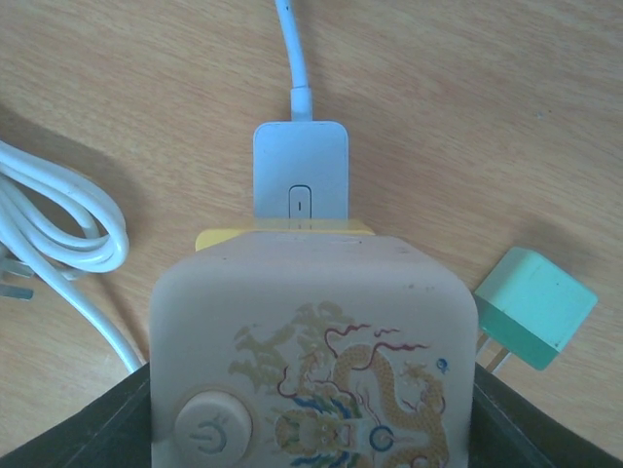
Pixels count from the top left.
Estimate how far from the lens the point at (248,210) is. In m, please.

0.195 metres

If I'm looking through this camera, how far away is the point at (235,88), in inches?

7.4 inches

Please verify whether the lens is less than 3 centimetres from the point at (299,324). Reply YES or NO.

NO

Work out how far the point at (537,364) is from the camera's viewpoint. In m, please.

0.171 metres

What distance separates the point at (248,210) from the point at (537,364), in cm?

15.3 centimetres

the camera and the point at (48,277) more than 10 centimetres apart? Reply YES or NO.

YES

